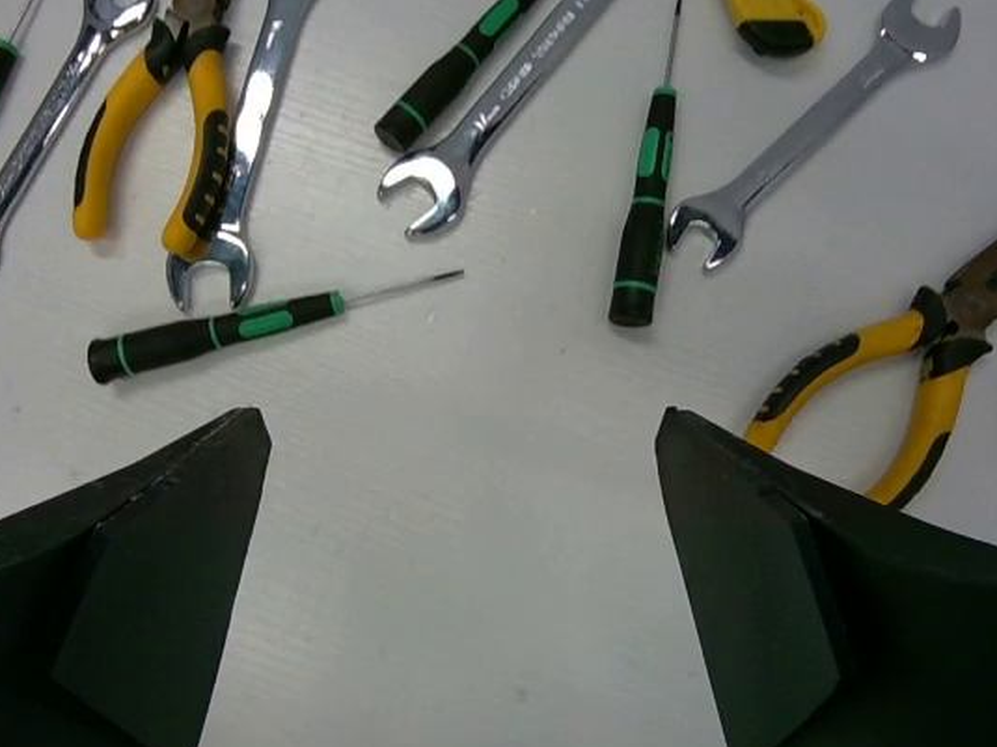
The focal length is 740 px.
- What's the approach-axis offset to the green-banded screwdriver at column 259, row 326 from the fingertips? Reply in plain English.
- Approx. 0.099 metres.
- Would you need to slide right to line up with the green-banded screwdriver at column 259, row 326? Write 1 for yes and 0 for no.
- 0
